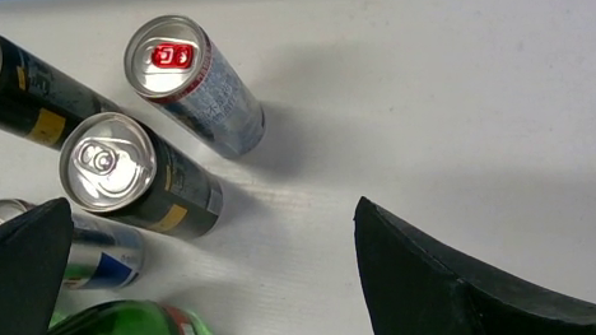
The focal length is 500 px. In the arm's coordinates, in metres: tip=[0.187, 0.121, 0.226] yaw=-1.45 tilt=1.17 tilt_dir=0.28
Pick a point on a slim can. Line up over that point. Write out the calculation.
Slim can: at (125, 176)
Going straight down, the gripper lands at: (330, 257)
Offset right in the picture ≈ -0.079 m
Offset up in the picture ≈ 0.033 m
Picture right, in the arm's axes = (cos(yaw), sin(yaw)) = (cos(-1.45), sin(-1.45)) = (0.121, -0.993)
Picture up, in the arm's axes = (-sin(yaw), cos(yaw)) = (0.993, 0.121)
Move = offset right * picture right + offset up * picture up = -0.079 * (0.121, -0.993) + 0.033 * (0.993, 0.121) = (0.023, 0.082) m
Goal = tip + move = (0.187, 0.121) + (0.023, 0.082) = (0.210, 0.203) m
Length of the move = sqrt(0.023^2 + 0.082^2) = 0.085 m
Lined up to begin with (within 0.02 m)? 0.085 >= 0.02, so no
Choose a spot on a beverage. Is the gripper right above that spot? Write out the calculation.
Beverage: at (176, 68)
Going straight down, the gripper lands at: (330, 257)
Offset right in the picture ≈ -0.060 m
Offset up in the picture ≈ 0.097 m
Picture right, in the arm's axes = (cos(yaw), sin(yaw)) = (cos(-1.45), sin(-1.45)) = (0.121, -0.993)
Picture up, in the arm's axes = (-sin(yaw), cos(yaw)) = (0.993, 0.121)
Move = offset right * picture right + offset up * picture up = -0.060 * (0.121, -0.993) + 0.097 * (0.993, 0.121) = (0.089, 0.071) m
Goal = tip + move = (0.187, 0.121) + (0.089, 0.071) = (0.276, 0.192) m
Length of the move = sqrt(0.089^2 + 0.071^2) = 0.114 m
Lined up (within 0.02 m)? 0.114 >= 0.02, so no
